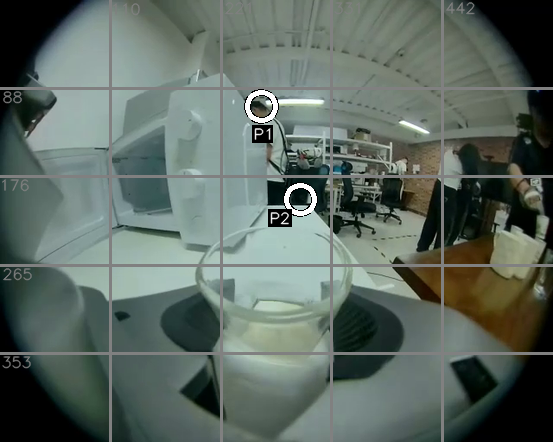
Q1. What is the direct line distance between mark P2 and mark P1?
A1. They're about 118 cm apart.

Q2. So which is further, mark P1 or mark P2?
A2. It's mark P2.

